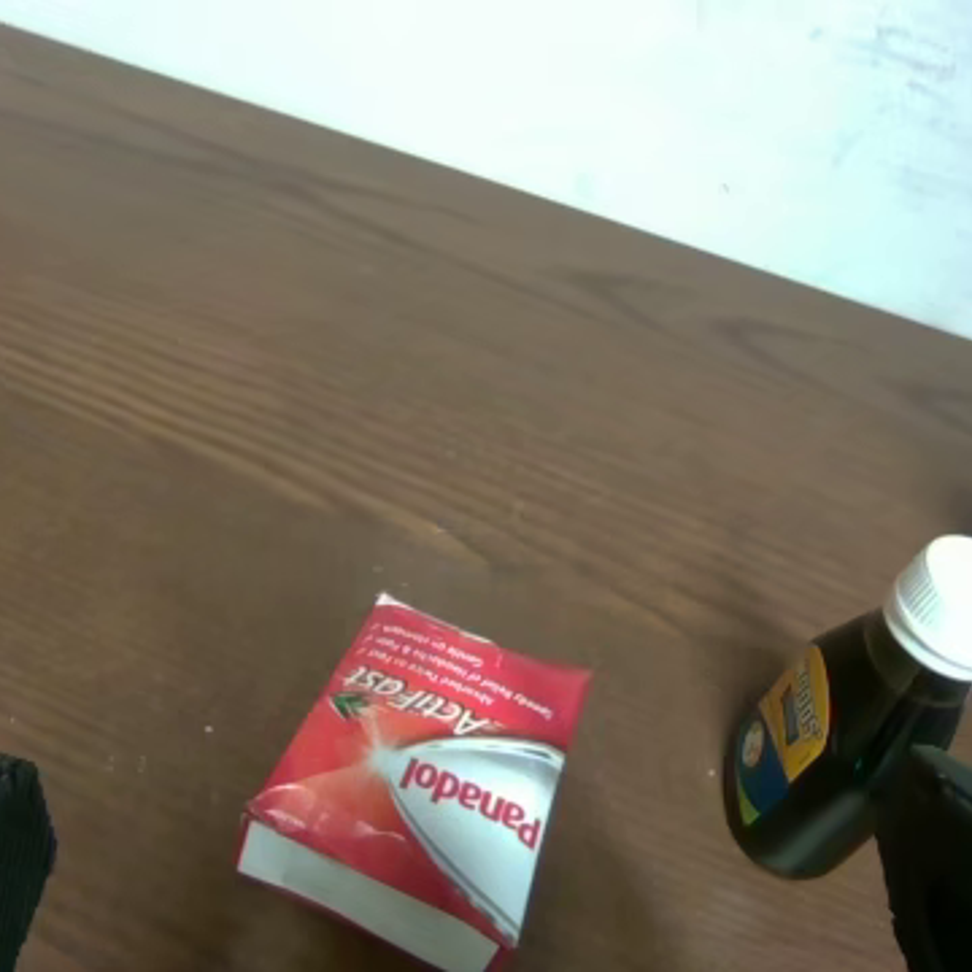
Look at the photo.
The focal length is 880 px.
how far away is the dark bottle from the gripper's fingertips in x, y and z? use centimetres and camera axes x right, y up, z forward, measuring from the fingertips. (10.8, -2.1, 12.8)
